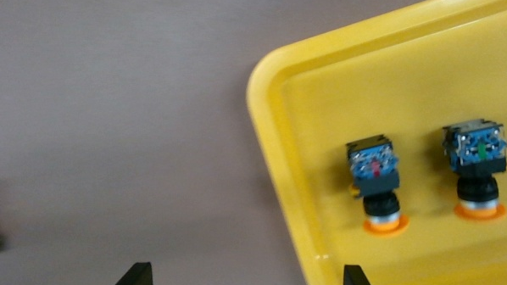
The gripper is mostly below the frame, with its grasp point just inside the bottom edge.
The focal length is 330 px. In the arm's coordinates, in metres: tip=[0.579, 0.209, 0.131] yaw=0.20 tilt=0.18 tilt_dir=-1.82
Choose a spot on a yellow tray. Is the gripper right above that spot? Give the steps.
Yellow tray: pixel (402, 74)
Going straight down, the gripper lands at: (271, 180)
Error right in the image: about 0.104 m
Error up in the image: about 0.091 m
Image right, in the arm's axes = (cos(yaw), sin(yaw)) = (cos(0.20), sin(0.20)) = (0.980, 0.199)
Image up, in the arm's axes = (-sin(yaw), cos(yaw)) = (-0.199, 0.980)
Move = error right * image right + error up * image up = 0.104 * (0.980, 0.199) + 0.091 * (-0.199, 0.980) = (0.084, 0.110) m
New position = tip + move = (0.579, 0.209) + (0.084, 0.110) = (0.663, 0.319) m
Distance to move = sqrt(0.084^2 + 0.110^2) = 0.138 m
Lined up (within 0.02 m)? 0.138 >= 0.02, so no
